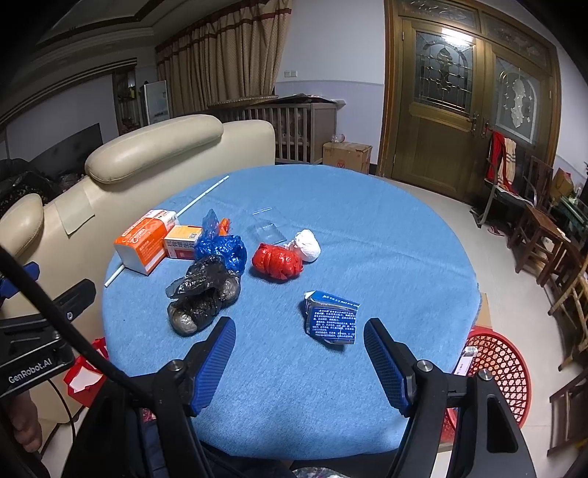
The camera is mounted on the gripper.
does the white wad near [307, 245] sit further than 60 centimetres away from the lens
No
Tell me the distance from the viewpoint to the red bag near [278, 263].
34.8 centimetres
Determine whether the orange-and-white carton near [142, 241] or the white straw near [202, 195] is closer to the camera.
The orange-and-white carton
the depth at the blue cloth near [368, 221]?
51.5 centimetres
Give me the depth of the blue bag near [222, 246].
34.5 centimetres
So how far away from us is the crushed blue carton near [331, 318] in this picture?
28.3 centimetres
